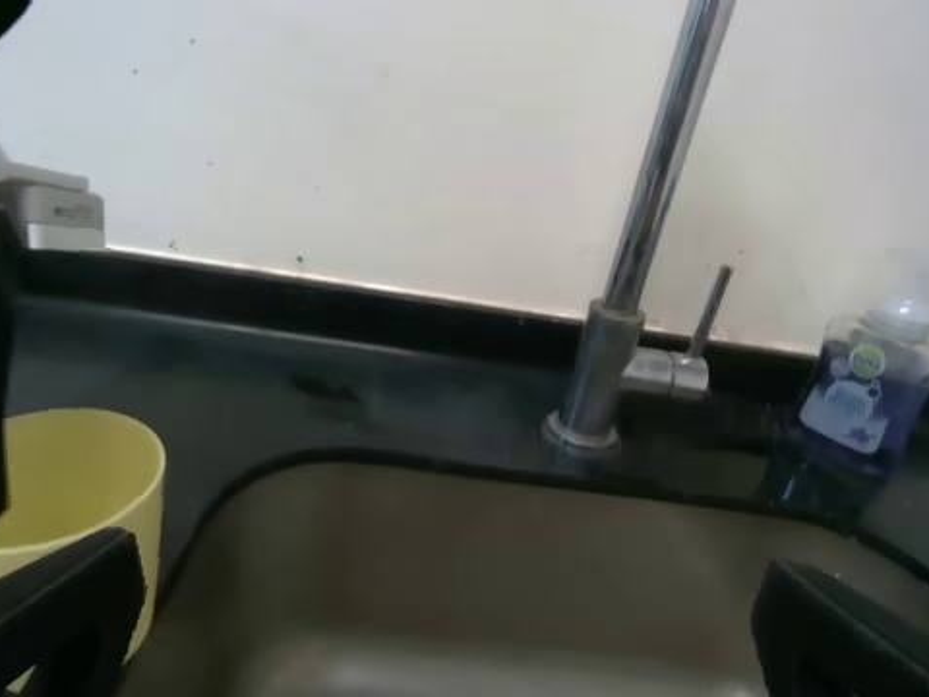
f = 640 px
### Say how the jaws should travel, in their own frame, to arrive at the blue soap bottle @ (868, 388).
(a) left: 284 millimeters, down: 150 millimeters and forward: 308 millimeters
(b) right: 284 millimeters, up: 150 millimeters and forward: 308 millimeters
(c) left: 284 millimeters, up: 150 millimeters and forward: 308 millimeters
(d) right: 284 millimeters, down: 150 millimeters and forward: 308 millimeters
d

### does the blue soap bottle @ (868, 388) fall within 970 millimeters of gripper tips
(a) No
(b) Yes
b

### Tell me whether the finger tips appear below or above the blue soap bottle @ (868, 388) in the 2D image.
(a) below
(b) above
a

